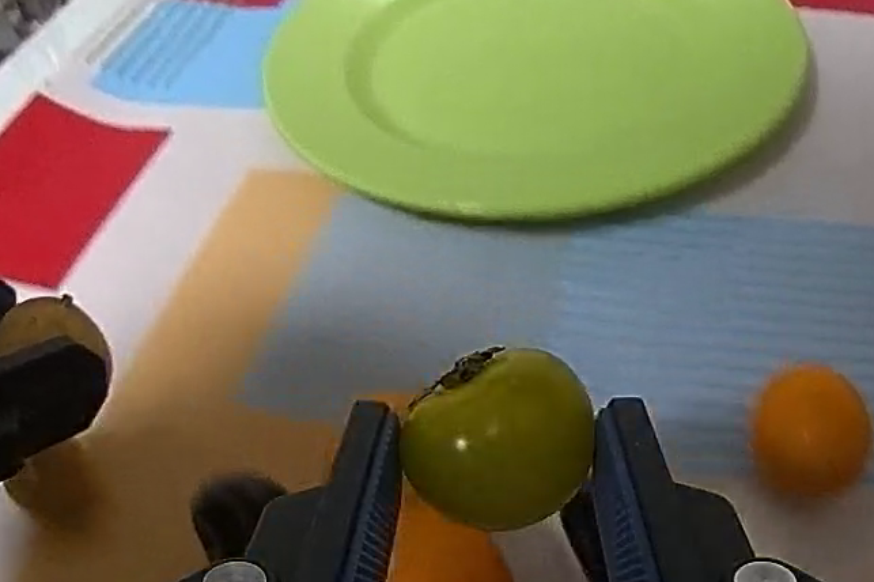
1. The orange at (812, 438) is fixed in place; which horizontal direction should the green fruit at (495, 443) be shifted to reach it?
right
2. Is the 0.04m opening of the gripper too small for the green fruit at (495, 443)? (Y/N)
N.
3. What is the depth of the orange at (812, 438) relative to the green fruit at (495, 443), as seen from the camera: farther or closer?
farther
